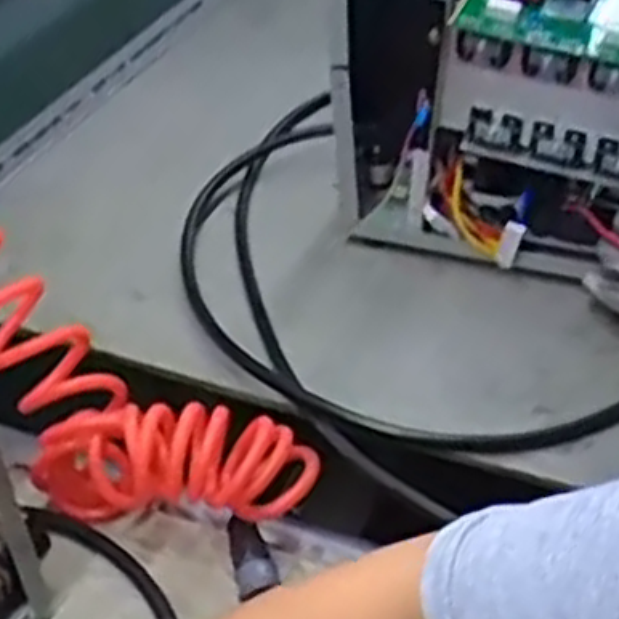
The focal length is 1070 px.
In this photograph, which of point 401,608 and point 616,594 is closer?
point 616,594

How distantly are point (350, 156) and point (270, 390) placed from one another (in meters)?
0.213

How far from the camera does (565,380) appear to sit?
72.1 cm

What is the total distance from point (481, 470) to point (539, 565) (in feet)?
1.067

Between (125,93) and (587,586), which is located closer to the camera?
(587,586)

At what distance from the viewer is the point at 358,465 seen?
67.1 centimetres

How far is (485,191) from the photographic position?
0.833m

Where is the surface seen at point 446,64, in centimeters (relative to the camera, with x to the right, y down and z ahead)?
(9.4, -16.6, 74.1)

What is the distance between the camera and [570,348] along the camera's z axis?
75.4cm

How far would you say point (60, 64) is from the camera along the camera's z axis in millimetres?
1338

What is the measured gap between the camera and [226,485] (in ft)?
2.065

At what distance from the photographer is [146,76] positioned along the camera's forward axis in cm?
105.3

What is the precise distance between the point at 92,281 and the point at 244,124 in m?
0.256

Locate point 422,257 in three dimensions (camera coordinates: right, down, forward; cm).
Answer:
(8.9, -4.1, 84.5)

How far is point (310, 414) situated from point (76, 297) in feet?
0.807

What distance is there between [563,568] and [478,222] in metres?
0.495

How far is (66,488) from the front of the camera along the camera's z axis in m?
0.655

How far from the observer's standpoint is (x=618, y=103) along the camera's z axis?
2.318ft

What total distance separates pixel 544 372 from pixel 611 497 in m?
0.397

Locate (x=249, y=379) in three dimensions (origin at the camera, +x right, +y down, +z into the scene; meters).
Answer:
(-0.041, 0.048, 0.738)

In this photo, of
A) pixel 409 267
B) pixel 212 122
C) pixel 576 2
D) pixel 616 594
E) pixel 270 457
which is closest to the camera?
pixel 616 594

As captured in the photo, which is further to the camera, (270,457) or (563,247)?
(563,247)

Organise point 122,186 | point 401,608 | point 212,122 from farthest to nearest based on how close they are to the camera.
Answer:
1. point 212,122
2. point 122,186
3. point 401,608
